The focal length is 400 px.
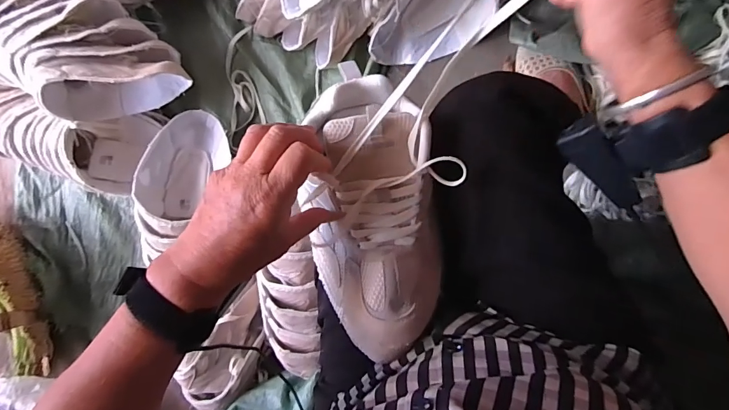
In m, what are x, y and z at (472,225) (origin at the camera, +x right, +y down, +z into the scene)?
(0.094, 0.018, 0.349)

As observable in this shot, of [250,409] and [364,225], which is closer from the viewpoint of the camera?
[364,225]

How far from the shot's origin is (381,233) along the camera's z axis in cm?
35.1

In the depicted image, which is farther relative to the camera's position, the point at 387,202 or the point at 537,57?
the point at 537,57

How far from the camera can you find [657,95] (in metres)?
0.242

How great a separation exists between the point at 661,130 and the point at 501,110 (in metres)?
0.126

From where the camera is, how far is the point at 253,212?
0.277 metres

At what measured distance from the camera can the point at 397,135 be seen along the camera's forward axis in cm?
33.7

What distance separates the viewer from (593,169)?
30.1 cm

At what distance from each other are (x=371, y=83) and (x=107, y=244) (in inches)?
31.06

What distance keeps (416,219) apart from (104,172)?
0.695 metres

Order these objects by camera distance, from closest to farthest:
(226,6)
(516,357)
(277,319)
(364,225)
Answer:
(516,357) < (364,225) < (277,319) < (226,6)

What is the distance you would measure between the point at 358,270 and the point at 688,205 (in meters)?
0.245

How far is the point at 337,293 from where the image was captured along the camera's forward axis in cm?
38.7

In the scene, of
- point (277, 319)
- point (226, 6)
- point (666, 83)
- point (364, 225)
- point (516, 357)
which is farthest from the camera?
point (226, 6)

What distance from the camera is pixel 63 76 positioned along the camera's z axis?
622mm

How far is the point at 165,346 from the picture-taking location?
0.283m

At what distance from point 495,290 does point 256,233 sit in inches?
8.89

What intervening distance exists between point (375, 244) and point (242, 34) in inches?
25.09

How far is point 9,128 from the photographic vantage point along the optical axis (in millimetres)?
759

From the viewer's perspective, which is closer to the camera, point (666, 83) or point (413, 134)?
point (666, 83)

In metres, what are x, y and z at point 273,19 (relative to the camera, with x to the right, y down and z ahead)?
(-0.169, -0.344, 0.744)

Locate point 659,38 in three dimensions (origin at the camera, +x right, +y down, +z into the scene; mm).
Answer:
(174, -98, 237)
